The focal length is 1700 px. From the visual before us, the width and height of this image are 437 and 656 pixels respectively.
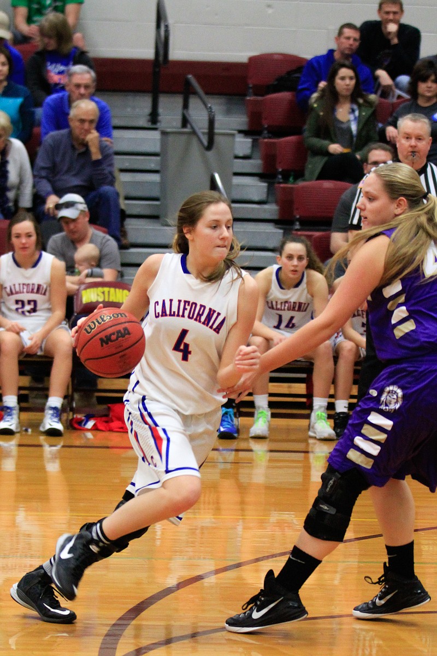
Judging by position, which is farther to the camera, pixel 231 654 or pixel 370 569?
pixel 370 569

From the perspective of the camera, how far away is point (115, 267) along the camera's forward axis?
13.9 meters

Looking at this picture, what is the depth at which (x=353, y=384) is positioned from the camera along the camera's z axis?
13.7 metres

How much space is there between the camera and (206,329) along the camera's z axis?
6.15 metres

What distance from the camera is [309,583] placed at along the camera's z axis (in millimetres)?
6848

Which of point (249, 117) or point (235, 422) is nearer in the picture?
point (235, 422)

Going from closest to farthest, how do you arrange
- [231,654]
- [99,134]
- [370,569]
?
1. [231,654]
2. [370,569]
3. [99,134]

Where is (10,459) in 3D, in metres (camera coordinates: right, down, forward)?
(-1.27, 0.80, 10.39)

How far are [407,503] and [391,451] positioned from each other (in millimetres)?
477

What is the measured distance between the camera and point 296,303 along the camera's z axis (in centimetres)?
1273

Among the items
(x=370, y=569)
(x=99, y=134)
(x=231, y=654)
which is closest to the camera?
(x=231, y=654)

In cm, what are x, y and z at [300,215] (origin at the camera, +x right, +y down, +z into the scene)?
(78, -107, 1609)

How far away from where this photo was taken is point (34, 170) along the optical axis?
591 inches

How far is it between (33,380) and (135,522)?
8.58m

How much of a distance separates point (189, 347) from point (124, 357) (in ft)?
0.83

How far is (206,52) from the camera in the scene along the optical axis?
66.2 ft

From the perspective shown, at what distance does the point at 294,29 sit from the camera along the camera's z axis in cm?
2009

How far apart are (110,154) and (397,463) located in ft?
32.1

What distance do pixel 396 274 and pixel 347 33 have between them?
11526 millimetres

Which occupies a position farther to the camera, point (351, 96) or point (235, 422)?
point (351, 96)

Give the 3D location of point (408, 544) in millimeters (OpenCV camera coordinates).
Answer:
(684, 780, 6133)

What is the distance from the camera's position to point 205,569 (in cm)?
702

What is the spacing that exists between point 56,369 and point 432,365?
6841mm
